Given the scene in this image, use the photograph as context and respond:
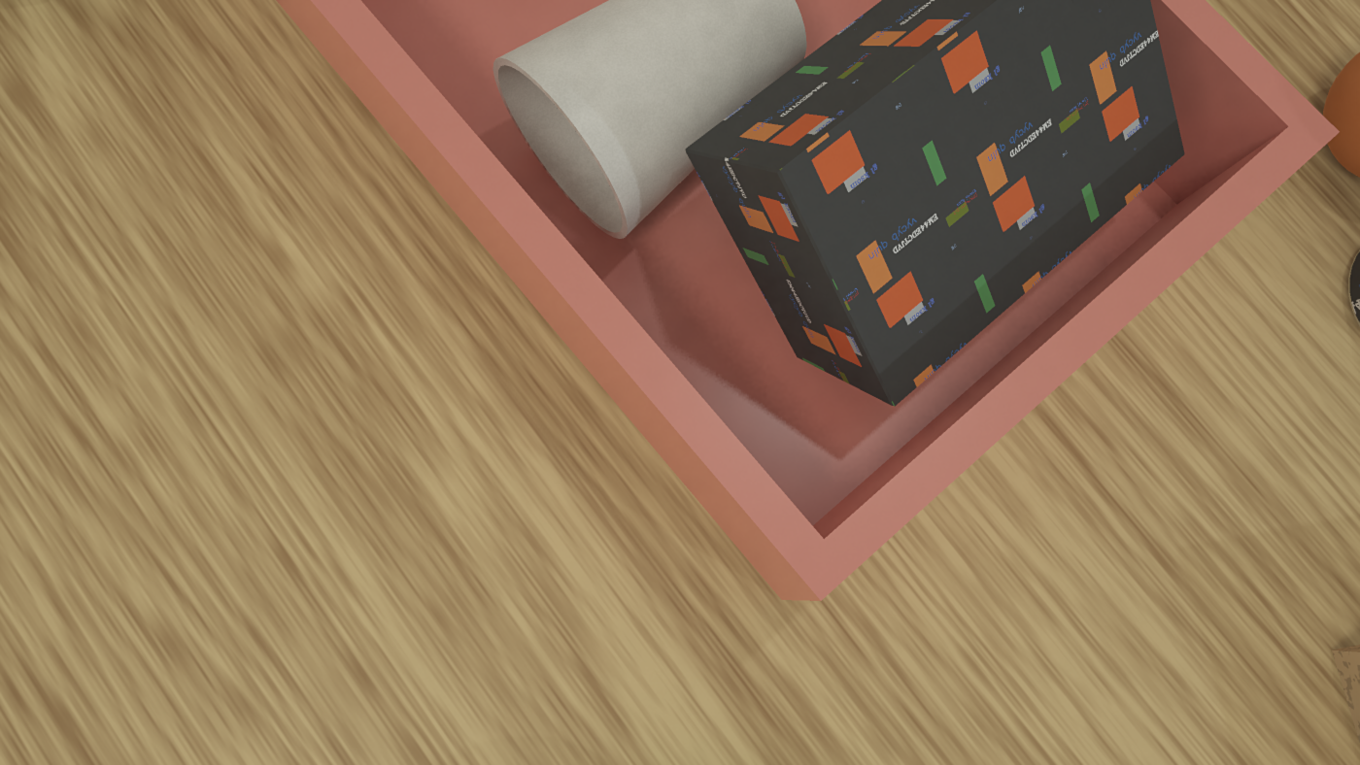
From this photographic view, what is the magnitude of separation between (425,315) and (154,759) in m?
0.192

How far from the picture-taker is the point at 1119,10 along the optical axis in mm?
334

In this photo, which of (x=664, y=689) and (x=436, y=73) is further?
(x=436, y=73)

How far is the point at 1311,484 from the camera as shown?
0.400 m

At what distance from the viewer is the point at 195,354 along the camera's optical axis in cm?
38.3

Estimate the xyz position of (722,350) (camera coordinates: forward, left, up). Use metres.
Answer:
(0.393, -0.017, 0.013)

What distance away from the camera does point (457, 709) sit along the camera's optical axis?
360mm

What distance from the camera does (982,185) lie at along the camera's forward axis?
12.98 inches

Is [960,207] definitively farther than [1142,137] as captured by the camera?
No

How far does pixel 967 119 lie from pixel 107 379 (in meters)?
0.339

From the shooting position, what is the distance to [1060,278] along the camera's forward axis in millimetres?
410

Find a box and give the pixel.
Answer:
(936, 171)

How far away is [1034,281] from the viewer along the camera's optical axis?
356mm

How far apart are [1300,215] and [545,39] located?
33.9 cm

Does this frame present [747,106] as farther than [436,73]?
No

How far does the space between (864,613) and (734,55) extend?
219mm

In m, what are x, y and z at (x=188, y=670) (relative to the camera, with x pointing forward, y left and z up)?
(0.357, 0.183, -0.107)

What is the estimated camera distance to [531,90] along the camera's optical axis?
0.384 meters
